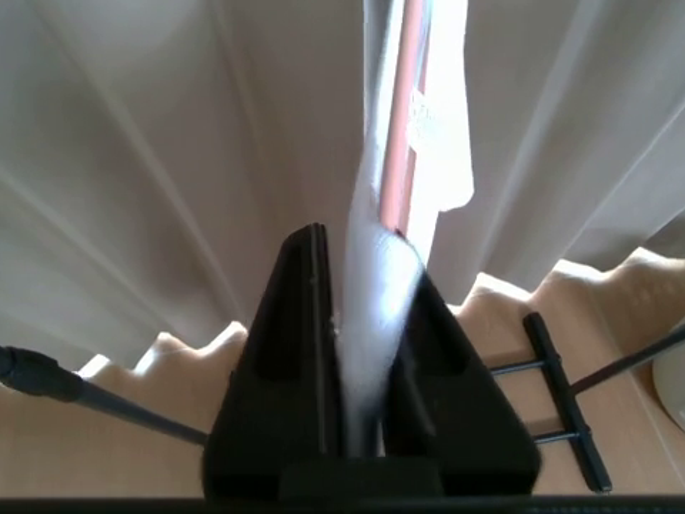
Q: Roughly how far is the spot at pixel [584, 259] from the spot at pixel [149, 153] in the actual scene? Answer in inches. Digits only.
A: 43.8
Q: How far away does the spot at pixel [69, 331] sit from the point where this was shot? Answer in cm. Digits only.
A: 97.4
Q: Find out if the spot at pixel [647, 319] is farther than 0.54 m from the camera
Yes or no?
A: Yes
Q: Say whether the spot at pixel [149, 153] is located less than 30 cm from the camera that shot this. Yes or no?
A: No
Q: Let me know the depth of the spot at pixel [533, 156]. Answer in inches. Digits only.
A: 31.9
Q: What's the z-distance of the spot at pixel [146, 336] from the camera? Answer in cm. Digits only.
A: 115.5
